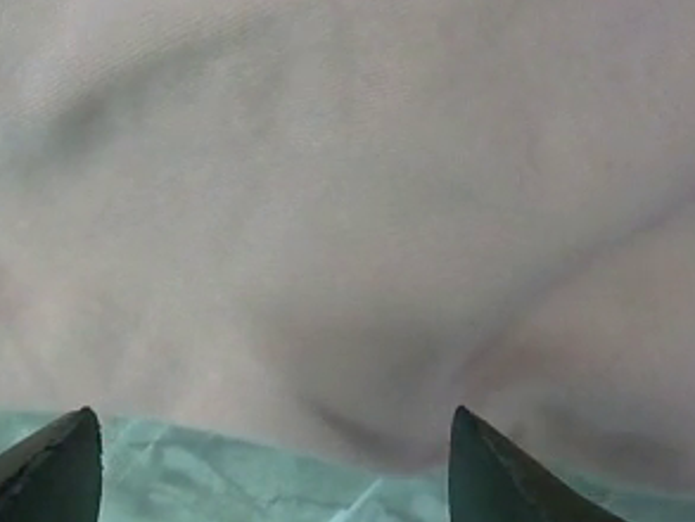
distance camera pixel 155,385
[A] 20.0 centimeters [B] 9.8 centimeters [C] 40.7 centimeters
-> A
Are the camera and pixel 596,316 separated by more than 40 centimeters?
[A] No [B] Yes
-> A
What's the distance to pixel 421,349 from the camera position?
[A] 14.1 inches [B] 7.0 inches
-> B
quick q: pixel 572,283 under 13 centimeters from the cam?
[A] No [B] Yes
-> A
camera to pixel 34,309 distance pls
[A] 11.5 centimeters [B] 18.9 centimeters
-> B
